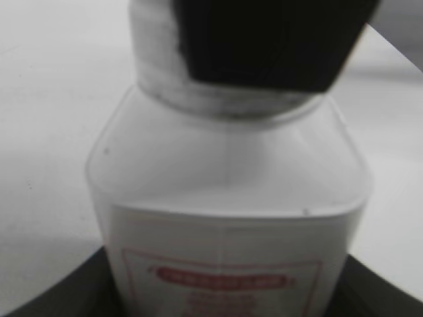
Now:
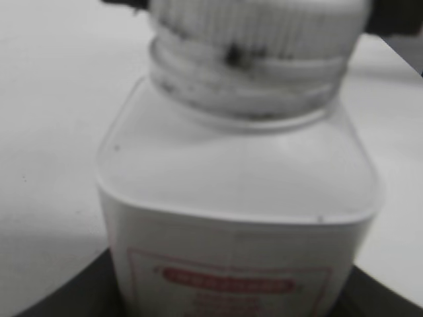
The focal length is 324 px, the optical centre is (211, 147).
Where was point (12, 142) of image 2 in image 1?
[22, 149]
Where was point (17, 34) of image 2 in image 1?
[25, 43]
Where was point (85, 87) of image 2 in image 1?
[92, 93]
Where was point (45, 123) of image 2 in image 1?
[53, 130]
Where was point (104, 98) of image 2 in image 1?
[110, 104]
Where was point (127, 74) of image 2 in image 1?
[132, 79]
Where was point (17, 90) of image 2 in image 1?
[25, 98]
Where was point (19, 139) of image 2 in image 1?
[28, 145]
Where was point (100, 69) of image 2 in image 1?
[106, 75]
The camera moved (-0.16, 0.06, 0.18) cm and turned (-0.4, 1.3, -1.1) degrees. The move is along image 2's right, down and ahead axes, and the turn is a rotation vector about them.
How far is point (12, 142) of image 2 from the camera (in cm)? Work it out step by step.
In image 1: (22, 149)
Lens distortion: small
With the camera's turn undone = (22, 149) rotated by (0.4, -1.3, 1.1) degrees = (12, 143)
Shift in y = 143 − 142 = 1 px, too small to triangulate
Depth by eye ≈ 19.3 cm
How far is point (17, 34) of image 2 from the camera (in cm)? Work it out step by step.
In image 1: (25, 43)
Lens distortion: small
With the camera's turn undone = (25, 43) rotated by (0.4, -1.3, 1.1) degrees = (17, 35)
Shift in y = 35 − 34 = 1 px, too small to triangulate
Depth by eye ≈ 32.0 cm
